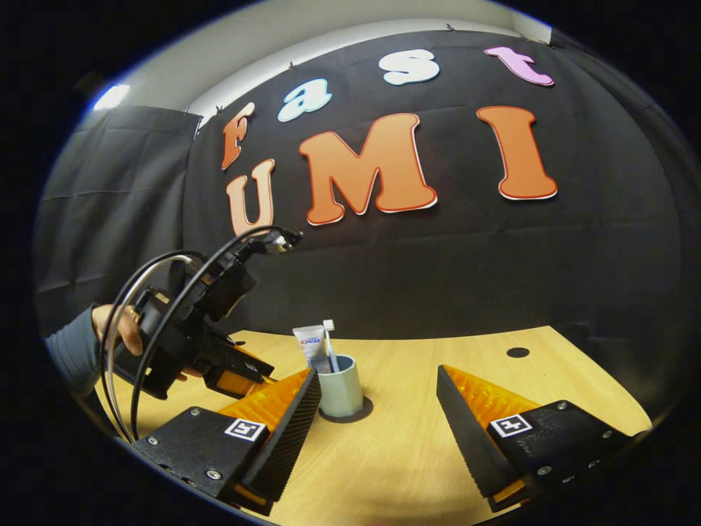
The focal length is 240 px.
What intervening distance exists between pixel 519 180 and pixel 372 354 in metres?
0.569

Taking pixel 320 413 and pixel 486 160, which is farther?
pixel 486 160

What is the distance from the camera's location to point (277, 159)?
0.662 metres

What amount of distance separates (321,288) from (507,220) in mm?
525

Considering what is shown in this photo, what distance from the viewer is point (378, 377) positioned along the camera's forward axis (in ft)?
1.314

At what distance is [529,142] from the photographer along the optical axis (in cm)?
34.8

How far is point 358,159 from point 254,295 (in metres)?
0.623

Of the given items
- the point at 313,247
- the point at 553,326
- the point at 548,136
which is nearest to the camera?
the point at 548,136

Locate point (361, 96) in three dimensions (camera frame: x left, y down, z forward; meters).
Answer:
(-0.014, -0.543, 0.511)

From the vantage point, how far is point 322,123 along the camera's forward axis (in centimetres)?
57.5

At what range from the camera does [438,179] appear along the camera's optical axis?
0.470m

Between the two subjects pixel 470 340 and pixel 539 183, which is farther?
pixel 470 340

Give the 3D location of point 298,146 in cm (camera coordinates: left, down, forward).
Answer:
(16.6, -39.7, 61.9)

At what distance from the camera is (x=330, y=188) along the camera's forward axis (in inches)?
23.23

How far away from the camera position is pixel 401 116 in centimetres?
47.3

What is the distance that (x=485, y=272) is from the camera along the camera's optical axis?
46.7 centimetres

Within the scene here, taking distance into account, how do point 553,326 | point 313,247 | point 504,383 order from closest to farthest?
point 504,383
point 553,326
point 313,247

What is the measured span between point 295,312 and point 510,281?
628 millimetres

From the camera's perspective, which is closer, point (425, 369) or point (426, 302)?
point (425, 369)

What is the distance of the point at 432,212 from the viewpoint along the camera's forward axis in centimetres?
49.4

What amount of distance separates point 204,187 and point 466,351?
1.180 metres

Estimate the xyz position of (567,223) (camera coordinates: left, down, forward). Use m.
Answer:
(-0.473, -0.108, 0.344)

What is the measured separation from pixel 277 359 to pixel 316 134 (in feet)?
2.324
